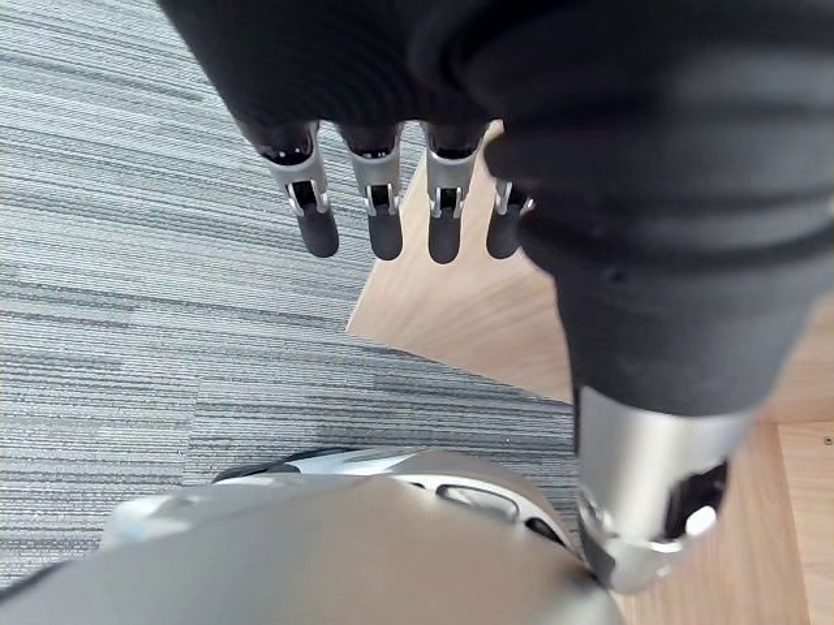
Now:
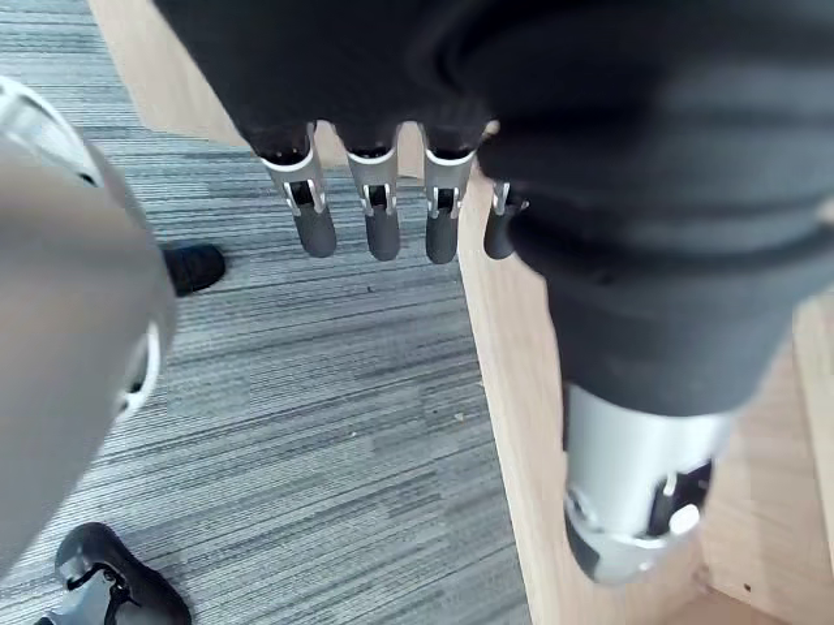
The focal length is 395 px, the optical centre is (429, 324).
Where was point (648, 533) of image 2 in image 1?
on the gripper
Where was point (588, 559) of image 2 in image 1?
on the gripper
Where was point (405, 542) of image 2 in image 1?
out of view
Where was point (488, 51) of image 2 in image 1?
on the gripper
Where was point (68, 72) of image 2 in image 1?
[290, 265]
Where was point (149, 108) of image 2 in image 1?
[360, 328]
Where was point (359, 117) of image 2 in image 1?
on the gripper
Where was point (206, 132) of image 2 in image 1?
[395, 346]
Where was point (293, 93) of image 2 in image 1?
on the gripper
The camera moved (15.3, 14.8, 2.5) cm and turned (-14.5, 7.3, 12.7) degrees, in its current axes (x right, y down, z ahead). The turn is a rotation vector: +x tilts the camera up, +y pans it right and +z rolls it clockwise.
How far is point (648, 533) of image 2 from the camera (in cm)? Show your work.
Match in image 1: it moves with the camera, so can't triangulate
Estimated depth ≈ 5.2 cm
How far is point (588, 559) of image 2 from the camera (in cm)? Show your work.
Match in image 1: it moves with the camera, so can't triangulate
Estimated depth ≈ 6.4 cm
